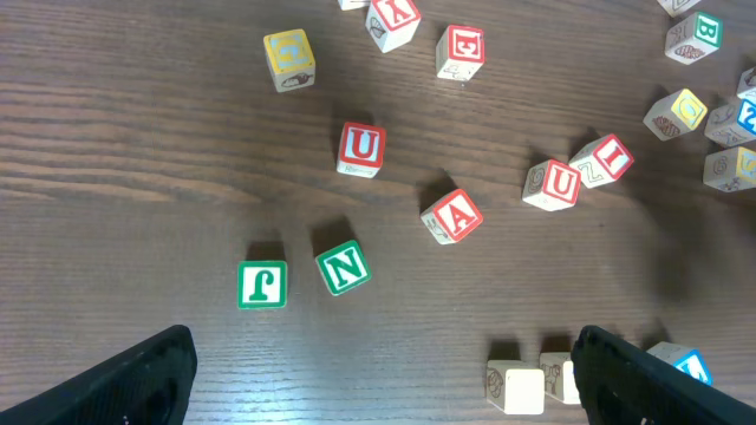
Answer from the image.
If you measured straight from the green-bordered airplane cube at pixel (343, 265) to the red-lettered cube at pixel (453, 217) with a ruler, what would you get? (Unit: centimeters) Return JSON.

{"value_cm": 8.6}

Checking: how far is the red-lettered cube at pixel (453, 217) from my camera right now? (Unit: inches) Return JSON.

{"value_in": 11.0}

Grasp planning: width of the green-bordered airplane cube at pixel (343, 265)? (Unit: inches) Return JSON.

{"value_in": 1.2}

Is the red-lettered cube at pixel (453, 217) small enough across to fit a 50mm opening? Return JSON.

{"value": true}

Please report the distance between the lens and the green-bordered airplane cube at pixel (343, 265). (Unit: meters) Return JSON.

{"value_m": 0.260}

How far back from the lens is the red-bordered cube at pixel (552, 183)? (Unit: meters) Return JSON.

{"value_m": 0.299}

